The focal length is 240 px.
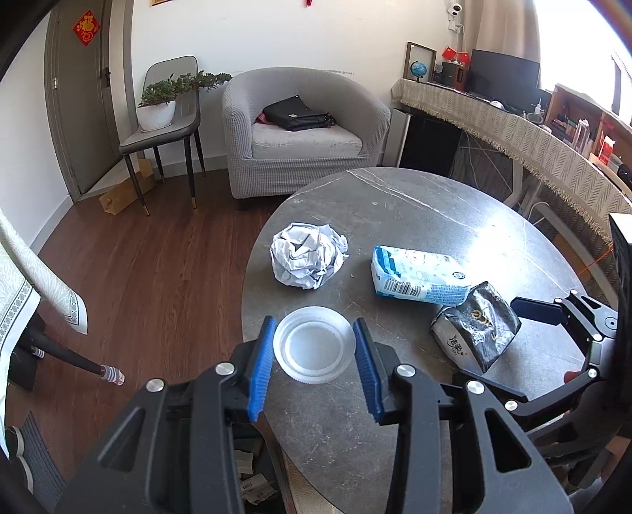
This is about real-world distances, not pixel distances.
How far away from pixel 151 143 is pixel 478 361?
4.189ft

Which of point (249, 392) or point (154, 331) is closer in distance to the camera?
point (249, 392)

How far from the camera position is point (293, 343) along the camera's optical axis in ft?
0.384

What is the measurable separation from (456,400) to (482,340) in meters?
0.090

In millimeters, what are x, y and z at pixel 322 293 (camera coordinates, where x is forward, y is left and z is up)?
(178, -6, -24)

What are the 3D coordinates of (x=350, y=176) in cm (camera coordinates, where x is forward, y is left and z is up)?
(32.3, -5.1, 12.0)

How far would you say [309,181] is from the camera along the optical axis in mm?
1032

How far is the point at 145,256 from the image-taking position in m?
0.890

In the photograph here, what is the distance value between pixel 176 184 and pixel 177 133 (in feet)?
1.826

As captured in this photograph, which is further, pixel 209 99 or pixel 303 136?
pixel 209 99

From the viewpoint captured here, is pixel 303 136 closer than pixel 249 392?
No

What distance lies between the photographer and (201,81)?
0.889 metres

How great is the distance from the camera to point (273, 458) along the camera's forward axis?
43.7 cm

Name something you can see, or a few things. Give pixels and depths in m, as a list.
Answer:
- potted plant (158, 107): 0.804 m
- white plastic lid (315, 343): 0.117 m
- grey armchair (300, 131): 0.996 m
- round grey table (435, 222): 0.261 m

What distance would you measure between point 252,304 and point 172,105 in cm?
126.0

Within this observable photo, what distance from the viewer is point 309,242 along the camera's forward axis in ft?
0.536

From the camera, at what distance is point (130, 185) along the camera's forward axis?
118.7 cm

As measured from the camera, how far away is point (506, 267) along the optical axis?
0.215 metres
